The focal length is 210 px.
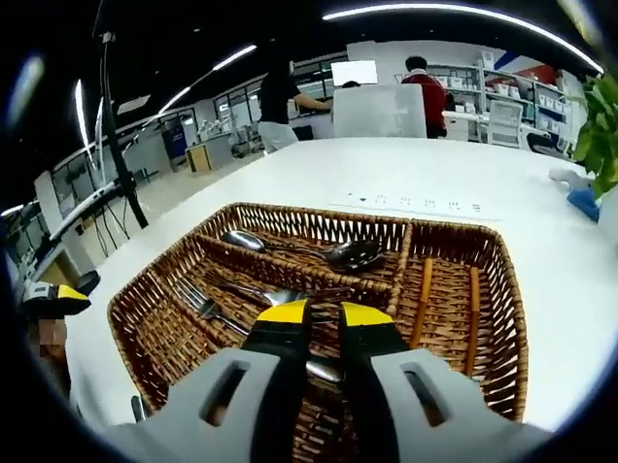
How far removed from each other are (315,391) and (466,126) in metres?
2.55

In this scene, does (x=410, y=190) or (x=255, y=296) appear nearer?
(x=255, y=296)

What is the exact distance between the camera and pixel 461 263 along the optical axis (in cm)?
17.2

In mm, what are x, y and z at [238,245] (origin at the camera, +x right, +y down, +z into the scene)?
(-88, 18, 249)

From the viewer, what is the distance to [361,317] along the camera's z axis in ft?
0.30

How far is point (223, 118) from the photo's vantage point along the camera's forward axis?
485.5cm

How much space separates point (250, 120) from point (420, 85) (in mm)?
5159

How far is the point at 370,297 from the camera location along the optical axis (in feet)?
0.47

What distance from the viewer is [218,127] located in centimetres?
455.3

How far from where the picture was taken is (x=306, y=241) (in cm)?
26.1

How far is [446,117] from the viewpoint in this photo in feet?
5.24

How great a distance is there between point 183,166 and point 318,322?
6.29m

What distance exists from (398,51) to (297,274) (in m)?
4.82

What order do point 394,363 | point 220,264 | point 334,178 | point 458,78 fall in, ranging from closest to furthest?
point 394,363
point 220,264
point 334,178
point 458,78

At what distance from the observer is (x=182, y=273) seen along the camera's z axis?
24.0cm

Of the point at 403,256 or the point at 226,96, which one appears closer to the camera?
the point at 403,256

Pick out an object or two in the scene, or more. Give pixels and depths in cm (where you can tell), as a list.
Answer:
- fork (207, 307): 18.8 cm
- plant (602, 119)

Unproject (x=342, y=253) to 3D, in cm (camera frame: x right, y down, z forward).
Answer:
(3.4, 2.3, 20.9)
